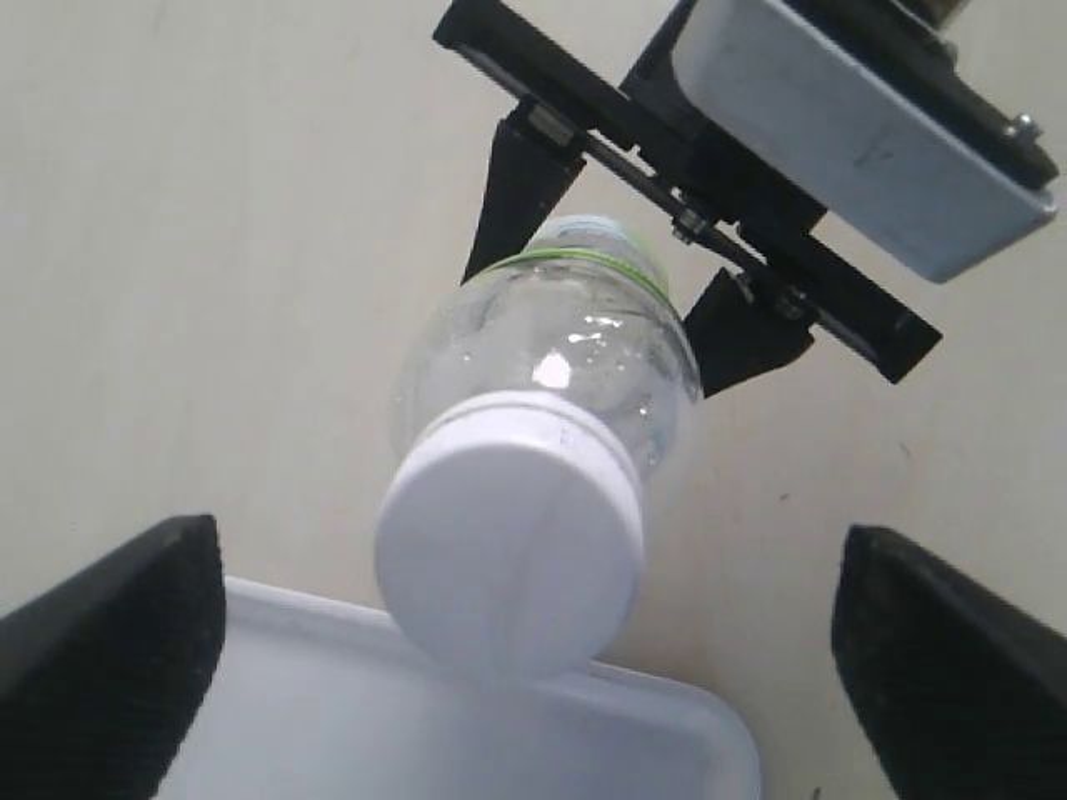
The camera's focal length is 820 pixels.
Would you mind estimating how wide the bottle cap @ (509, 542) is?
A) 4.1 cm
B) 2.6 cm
A
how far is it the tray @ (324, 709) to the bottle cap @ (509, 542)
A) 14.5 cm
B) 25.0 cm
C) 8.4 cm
B
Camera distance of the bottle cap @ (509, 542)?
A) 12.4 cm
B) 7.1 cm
A
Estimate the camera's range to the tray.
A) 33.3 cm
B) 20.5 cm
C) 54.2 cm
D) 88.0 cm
A
